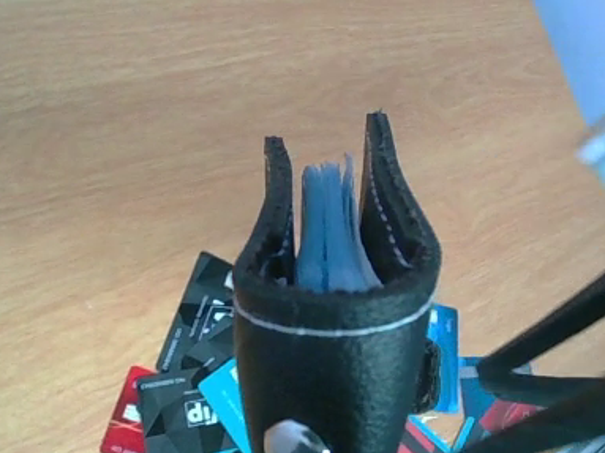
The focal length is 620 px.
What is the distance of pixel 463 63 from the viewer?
59.8 centimetres

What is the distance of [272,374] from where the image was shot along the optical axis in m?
0.059

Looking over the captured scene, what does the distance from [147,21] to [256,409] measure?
42.4cm

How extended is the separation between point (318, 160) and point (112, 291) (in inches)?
7.36

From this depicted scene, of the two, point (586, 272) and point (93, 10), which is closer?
point (93, 10)

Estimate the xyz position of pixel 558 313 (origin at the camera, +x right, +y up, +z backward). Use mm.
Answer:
(103, -35, -243)

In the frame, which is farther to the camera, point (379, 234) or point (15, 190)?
point (15, 190)

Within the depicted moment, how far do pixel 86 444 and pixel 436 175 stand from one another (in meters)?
0.350

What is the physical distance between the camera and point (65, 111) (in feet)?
1.292

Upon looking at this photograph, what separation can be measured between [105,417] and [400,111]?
34.3 centimetres

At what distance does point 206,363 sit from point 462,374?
0.215 m

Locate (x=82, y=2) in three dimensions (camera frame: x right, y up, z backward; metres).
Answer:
(-0.144, 0.147, -0.422)

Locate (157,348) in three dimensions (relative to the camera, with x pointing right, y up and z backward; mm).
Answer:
(-89, -75, -375)

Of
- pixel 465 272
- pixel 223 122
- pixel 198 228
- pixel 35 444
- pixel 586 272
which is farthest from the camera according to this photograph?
pixel 586 272

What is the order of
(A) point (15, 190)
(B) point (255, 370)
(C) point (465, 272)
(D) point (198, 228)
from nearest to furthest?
(B) point (255, 370) < (A) point (15, 190) < (D) point (198, 228) < (C) point (465, 272)

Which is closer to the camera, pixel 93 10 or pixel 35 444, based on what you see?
pixel 35 444

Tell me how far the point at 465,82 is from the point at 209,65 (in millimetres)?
259

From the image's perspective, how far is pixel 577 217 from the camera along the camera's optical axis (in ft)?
2.027

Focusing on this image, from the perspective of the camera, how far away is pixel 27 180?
36.9 centimetres

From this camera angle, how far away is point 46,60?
0.397 meters

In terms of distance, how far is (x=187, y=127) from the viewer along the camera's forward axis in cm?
43.2

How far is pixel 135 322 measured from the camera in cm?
37.3

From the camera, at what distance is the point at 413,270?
6.2 centimetres
